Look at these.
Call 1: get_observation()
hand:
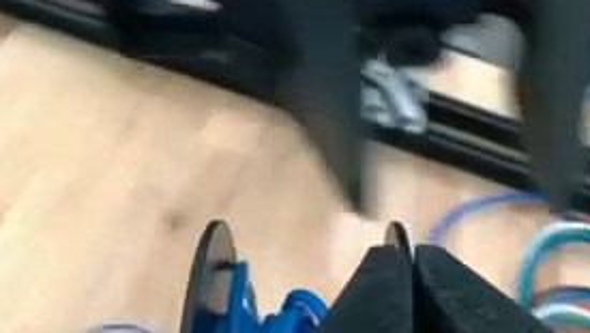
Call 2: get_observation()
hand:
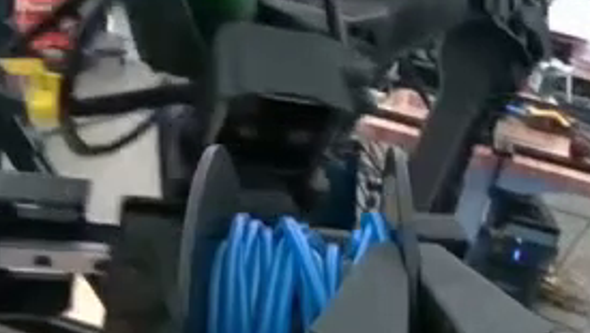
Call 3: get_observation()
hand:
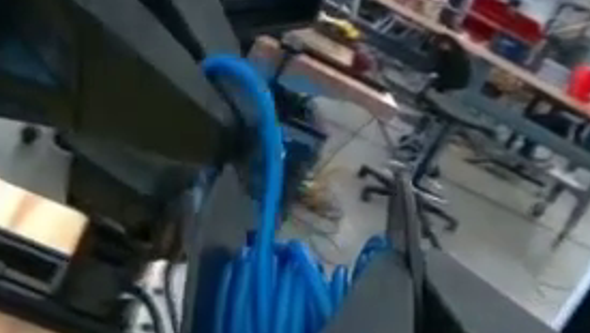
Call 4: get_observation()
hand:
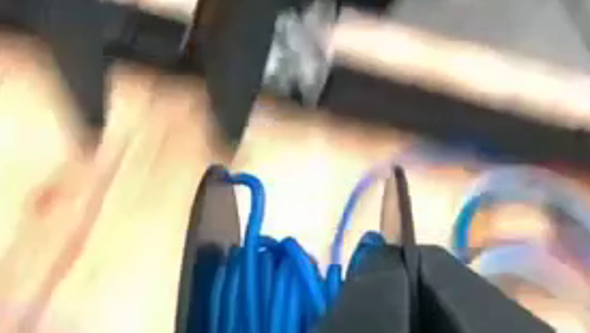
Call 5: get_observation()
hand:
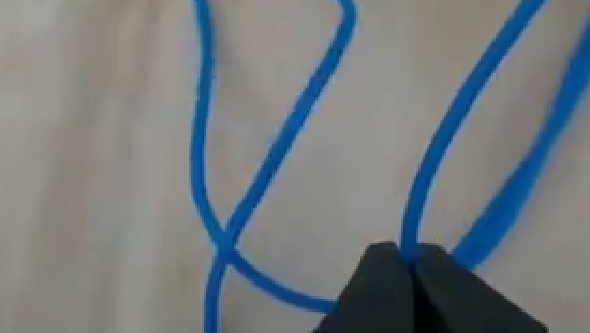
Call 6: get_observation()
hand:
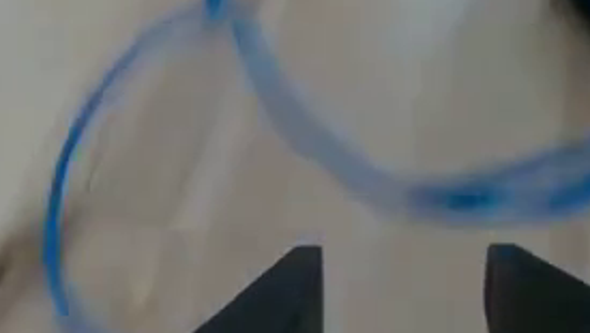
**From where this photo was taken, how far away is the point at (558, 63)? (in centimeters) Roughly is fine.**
Approximately 21 centimetres.

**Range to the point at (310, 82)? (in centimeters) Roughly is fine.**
I'd estimate 20 centimetres.

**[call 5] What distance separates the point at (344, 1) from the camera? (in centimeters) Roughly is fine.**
14 centimetres, roughly.

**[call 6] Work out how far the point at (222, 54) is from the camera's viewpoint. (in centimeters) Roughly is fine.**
20 centimetres.

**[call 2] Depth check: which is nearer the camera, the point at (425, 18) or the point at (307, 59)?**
The point at (307, 59) is nearer the lens.

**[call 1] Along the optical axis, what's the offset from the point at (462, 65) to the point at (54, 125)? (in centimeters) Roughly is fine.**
I'd say -19 centimetres.

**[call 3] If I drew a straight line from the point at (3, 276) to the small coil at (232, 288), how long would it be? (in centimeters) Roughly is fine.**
46 centimetres

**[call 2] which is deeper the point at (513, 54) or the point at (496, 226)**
That would be the point at (496, 226).

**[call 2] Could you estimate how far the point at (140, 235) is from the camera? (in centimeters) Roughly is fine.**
24 centimetres from the camera.

